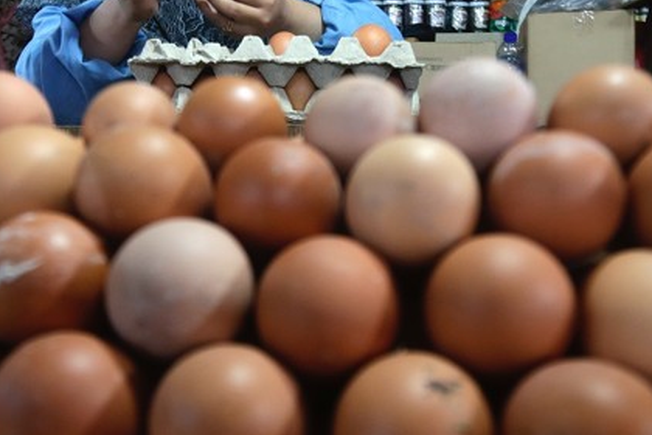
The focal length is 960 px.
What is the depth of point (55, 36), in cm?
125.6
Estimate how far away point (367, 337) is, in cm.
53.9
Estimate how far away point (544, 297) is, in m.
0.525
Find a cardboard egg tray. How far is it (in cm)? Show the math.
Position in the image: (273, 69)
Endpoints: (128, 64), (423, 69)
Span in pixels = √((423 - 128)² + (69 - 64)²) = 295 px
Real span ≈ 29.6 cm
Depth = focal length · real span / span in pixels = 960 · 29.6 / 295 = 96.3 cm
